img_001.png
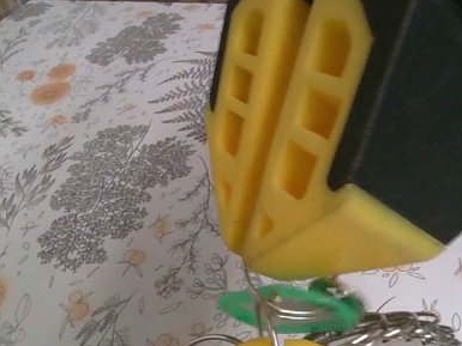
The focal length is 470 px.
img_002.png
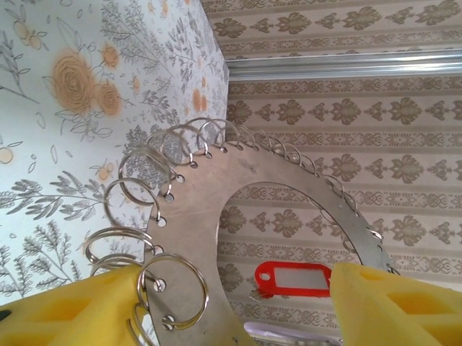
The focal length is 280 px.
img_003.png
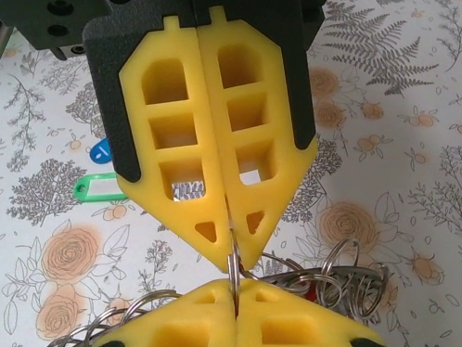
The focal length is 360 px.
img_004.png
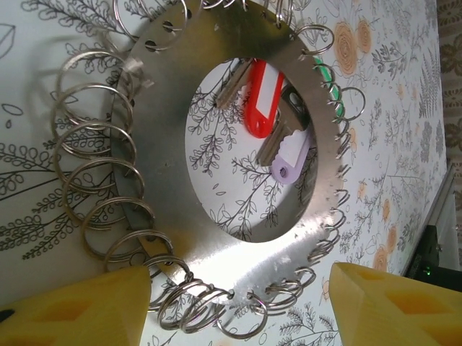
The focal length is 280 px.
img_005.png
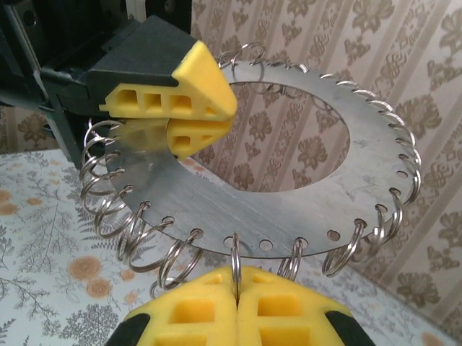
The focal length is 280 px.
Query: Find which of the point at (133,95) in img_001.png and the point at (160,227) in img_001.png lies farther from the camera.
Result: the point at (133,95) in img_001.png
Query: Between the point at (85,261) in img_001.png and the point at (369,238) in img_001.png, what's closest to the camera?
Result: the point at (369,238) in img_001.png
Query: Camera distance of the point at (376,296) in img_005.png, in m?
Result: 0.487 metres
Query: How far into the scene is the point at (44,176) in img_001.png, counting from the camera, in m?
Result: 0.389 metres
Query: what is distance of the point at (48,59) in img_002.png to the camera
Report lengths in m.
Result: 0.190 metres
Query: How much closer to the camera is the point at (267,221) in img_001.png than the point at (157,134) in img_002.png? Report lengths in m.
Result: 0.245 metres
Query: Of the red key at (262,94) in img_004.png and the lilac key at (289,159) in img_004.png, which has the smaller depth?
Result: the red key
